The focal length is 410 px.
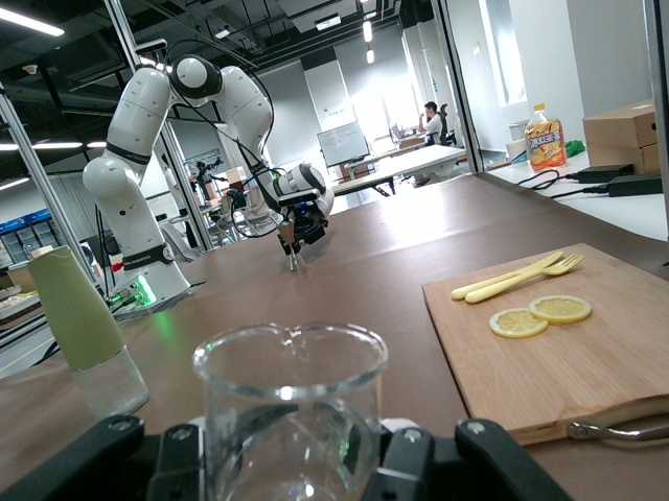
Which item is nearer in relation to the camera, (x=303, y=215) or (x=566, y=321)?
(x=566, y=321)

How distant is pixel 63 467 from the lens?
0.289 feet

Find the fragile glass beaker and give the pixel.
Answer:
(290,406)

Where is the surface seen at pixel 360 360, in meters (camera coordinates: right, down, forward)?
(0.008, 0.039, 0.145)

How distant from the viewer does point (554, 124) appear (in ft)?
3.92

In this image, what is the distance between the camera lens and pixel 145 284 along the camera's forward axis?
3.379ft

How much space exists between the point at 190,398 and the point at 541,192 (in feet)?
3.02

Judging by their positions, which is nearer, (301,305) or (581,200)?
(301,305)

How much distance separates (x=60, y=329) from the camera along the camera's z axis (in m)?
0.50

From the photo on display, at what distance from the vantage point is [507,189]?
113.4 cm

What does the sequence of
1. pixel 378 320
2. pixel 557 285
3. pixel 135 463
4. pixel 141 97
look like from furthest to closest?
pixel 141 97, pixel 378 320, pixel 557 285, pixel 135 463

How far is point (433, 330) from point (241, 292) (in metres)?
0.56

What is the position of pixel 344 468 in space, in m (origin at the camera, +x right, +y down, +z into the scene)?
(0.002, 0.053, 0.098)

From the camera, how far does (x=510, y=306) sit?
46.5cm

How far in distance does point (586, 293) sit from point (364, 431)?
423 millimetres

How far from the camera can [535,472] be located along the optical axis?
0.09m

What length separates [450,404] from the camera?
36.6 centimetres

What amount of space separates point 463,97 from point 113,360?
1.40m
